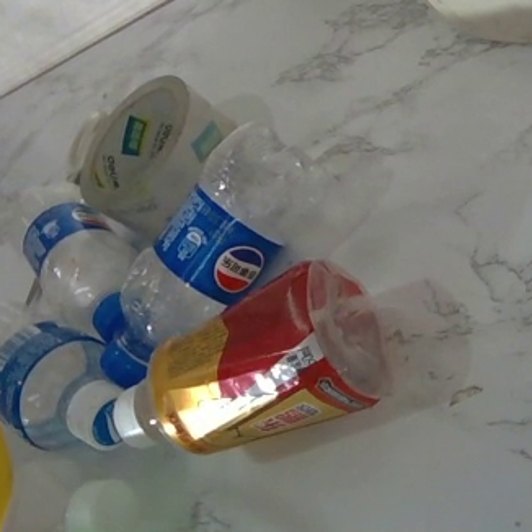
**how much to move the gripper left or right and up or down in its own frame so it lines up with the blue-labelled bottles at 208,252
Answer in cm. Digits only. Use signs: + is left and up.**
[+5.9, -8.0]

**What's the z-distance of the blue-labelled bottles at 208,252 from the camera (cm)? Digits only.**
31.7

